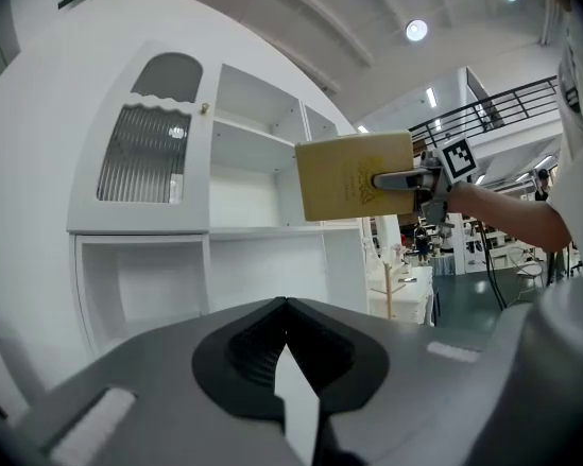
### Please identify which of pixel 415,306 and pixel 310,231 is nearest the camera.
pixel 310,231

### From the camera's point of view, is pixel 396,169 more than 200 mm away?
Yep

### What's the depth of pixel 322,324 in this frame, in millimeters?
77

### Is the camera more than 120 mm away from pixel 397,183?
Yep

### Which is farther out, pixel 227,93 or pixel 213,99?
pixel 227,93

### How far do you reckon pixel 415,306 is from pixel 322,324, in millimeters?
1183

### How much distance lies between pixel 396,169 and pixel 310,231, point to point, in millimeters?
379

